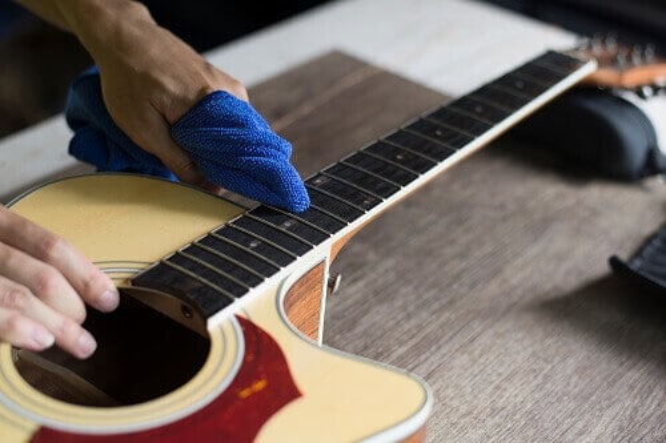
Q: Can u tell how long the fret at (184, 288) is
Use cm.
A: 5.4cm
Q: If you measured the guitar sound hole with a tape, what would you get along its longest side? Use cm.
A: 11.6cm
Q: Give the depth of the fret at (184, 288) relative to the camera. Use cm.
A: 85.3cm
